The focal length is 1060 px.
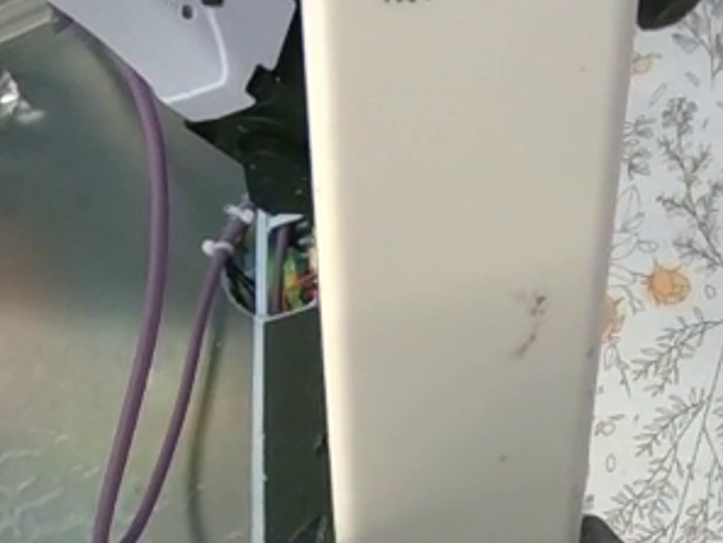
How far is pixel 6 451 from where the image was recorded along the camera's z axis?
2.149 ft

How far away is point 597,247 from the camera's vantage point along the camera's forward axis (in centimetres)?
10.1

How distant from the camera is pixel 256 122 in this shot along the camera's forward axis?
1.516 ft

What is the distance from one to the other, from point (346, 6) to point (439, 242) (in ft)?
0.075

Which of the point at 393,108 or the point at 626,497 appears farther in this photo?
the point at 626,497

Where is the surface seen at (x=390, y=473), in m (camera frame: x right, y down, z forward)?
(0.003, 0.022, 0.112)

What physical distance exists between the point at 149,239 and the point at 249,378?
0.445ft

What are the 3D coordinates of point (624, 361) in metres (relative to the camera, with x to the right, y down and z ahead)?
(0.122, 0.042, 0.480)

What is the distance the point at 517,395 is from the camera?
0.108 m

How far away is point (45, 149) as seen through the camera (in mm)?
764

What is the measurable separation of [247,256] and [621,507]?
10.80 inches

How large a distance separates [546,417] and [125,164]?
2.080 feet

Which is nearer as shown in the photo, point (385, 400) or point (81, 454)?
point (385, 400)

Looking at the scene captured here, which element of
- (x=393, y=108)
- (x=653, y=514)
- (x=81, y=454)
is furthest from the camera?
(x=81, y=454)

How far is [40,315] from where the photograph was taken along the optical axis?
0.694 m

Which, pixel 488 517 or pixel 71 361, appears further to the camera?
pixel 71 361

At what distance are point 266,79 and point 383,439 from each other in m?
0.354

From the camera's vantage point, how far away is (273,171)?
19.04 inches

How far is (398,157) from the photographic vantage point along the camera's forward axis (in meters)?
0.096

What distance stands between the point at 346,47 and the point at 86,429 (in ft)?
1.878

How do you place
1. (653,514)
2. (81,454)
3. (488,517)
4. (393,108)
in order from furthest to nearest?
(81,454) > (653,514) > (488,517) > (393,108)

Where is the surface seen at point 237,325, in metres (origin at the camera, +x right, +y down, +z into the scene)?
(-0.069, 0.032, 0.607)

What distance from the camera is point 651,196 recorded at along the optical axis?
0.512 metres
